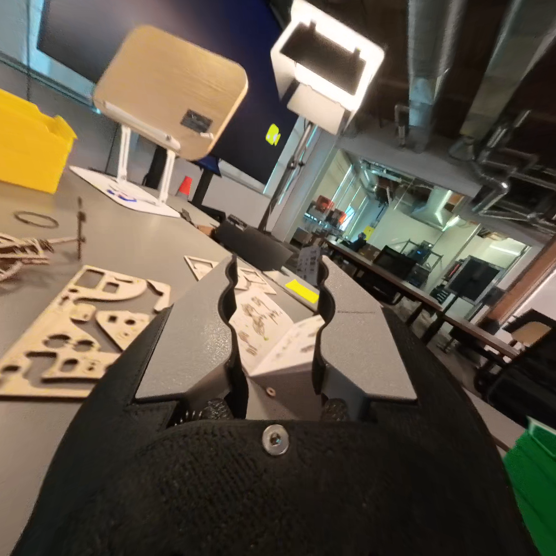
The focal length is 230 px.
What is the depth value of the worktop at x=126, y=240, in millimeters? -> 366 mm
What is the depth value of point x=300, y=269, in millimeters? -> 2633 mm
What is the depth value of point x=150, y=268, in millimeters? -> 330 mm
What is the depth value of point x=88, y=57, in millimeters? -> 1032 mm
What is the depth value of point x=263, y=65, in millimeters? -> 1665 mm
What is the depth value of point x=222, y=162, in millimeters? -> 3678 mm
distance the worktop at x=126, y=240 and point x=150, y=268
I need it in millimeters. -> 82 mm
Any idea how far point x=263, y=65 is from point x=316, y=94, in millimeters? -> 1378 mm
